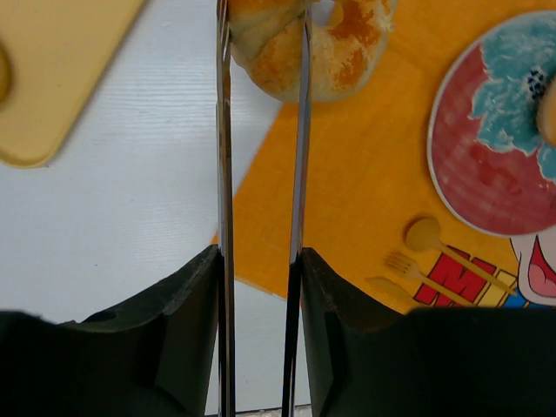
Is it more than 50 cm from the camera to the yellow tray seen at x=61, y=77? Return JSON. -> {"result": false}
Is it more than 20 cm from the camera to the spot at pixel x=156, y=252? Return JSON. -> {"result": true}
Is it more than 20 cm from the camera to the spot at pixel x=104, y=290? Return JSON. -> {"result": true}
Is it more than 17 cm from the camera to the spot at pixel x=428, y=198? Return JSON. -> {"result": true}
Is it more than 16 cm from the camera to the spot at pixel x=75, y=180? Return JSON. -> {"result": true}
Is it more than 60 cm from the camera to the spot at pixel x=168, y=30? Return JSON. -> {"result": false}
